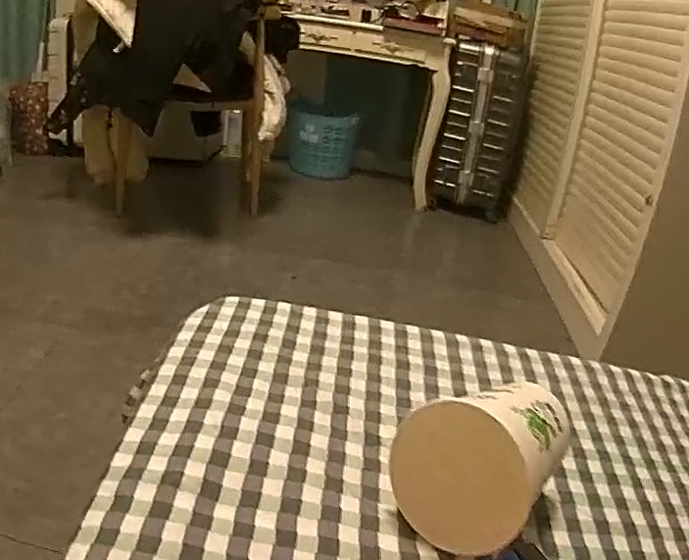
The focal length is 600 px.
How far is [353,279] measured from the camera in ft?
5.799

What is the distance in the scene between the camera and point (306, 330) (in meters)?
0.408

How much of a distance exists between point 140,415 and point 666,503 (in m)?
0.313

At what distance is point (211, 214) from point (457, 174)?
1.000m

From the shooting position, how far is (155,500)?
0.245 m

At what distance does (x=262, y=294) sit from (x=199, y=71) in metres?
0.627

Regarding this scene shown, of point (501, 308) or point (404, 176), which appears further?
point (404, 176)

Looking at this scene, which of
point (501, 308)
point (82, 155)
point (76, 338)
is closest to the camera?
point (76, 338)

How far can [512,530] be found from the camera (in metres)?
0.233

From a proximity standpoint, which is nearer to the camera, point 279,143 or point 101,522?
point 101,522

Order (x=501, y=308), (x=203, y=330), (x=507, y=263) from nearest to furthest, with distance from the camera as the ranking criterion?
(x=203, y=330) < (x=501, y=308) < (x=507, y=263)

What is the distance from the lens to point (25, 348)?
1.169 metres

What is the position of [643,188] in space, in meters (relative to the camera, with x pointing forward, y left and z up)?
(1.372, -0.752, 0.249)

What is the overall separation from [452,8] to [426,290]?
1286 mm

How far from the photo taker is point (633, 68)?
150.9cm

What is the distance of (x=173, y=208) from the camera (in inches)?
80.19

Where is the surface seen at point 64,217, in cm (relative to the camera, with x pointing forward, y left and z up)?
(185.3, 92.0, 23.3)

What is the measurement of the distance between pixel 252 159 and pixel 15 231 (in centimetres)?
81.2

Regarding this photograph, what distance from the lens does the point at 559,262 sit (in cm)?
189.5

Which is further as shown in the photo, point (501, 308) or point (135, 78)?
point (501, 308)

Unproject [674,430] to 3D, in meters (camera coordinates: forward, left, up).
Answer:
(0.385, -0.247, -0.097)

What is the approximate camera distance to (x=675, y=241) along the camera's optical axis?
1252mm

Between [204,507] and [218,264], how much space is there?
4.878 feet
